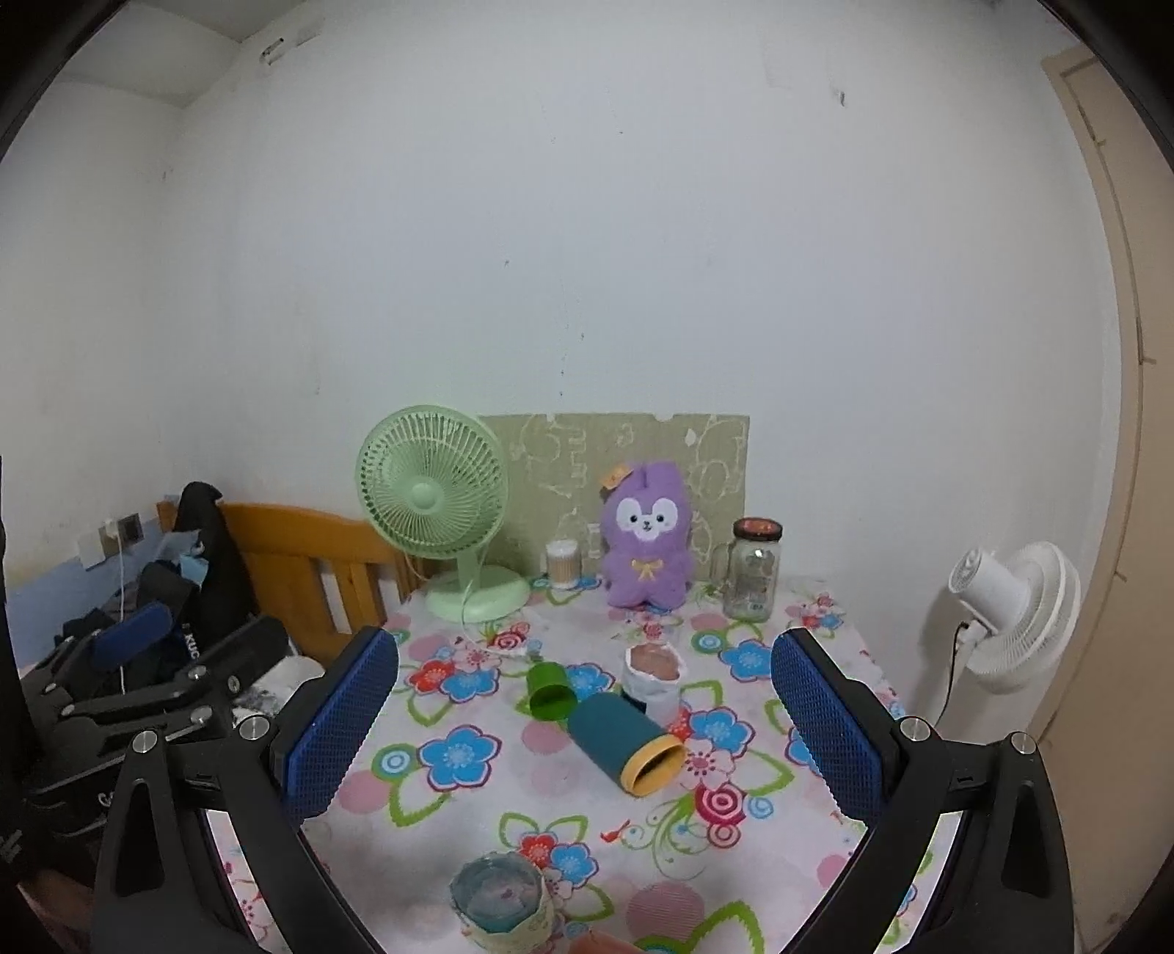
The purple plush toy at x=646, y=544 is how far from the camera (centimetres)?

Roughly 65.4 cm.

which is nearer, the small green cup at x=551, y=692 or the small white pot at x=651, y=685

The small white pot.

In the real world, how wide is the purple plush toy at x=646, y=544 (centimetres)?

Roughly 13.5 cm.

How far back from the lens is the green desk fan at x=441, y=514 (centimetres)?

Roughly 56.3 cm.

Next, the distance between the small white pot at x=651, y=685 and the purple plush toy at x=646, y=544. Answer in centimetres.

Roughly 27.4 cm.

